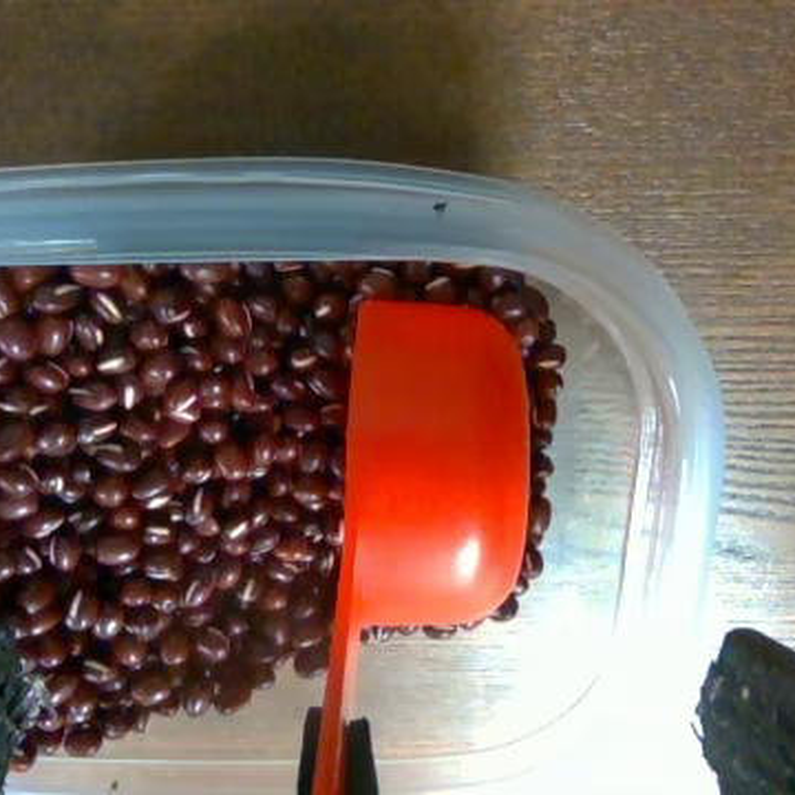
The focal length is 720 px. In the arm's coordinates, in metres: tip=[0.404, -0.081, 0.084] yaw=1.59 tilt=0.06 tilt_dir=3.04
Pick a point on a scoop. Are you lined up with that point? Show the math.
Scoop: at (436, 427)
Where the gripper would land: (372, 577)
Offset right in the image: about 0.010 m
Offset up in the image: about 0.023 m
Image right, in the arm's axes = (cos(yaw), sin(yaw)) = (cos(1.59), sin(1.59)) = (-0.019, 1.000)
Image up, in the arm's axes = (-sin(yaw), cos(yaw)) = (-1.000, -0.019)
Move = offset right * image right + offset up * image up = 0.010 * (-0.019, 1.000) + 0.023 * (-1.000, -0.019) = (-0.023, 0.010) m
Goal = tip + move = (0.404, -0.081) + (-0.023, 0.010) = (0.381, -0.071) m
Distance to move = sqrt((-0.023)^2 + 0.010^2) = 0.025 m
Lined up (within 0.02 m)? 0.025 >= 0.02, so no
